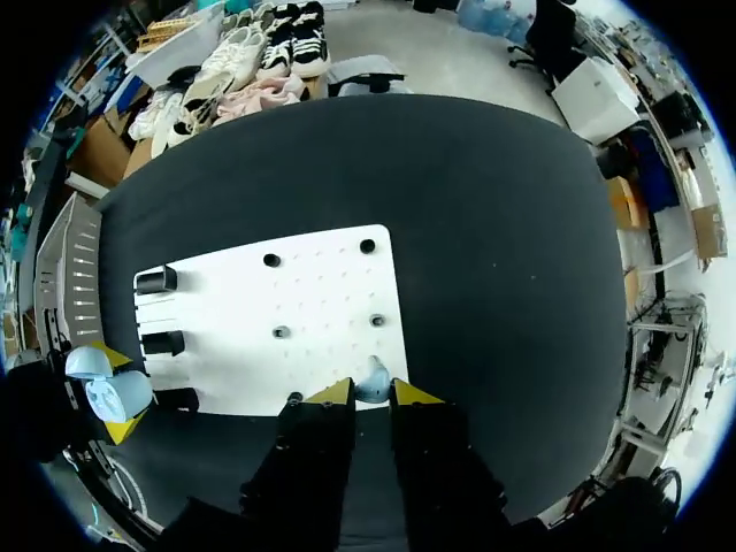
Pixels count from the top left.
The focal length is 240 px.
Compute the depth of the spot at column 455, row 240 in camera coordinates.
(a) 30.3 cm (b) 43.3 cm (c) 21.3 cm (d) 61.8 cm

(c)

What depth does the camera see the spot at column 301, row 143 at?
(a) 3.2 cm (b) 5.9 cm (c) 20.8 cm (d) 11.1 cm

(c)

Find the distance between the spot at column 219, row 267 and the camera.
(a) 19.1 cm (b) 41.4 cm (c) 28.1 cm (d) 13.0 cm

(a)

I'd like the distance from the camera to the spot at column 397, row 311.
(a) 30.0 cm (b) 20.0 cm

(b)

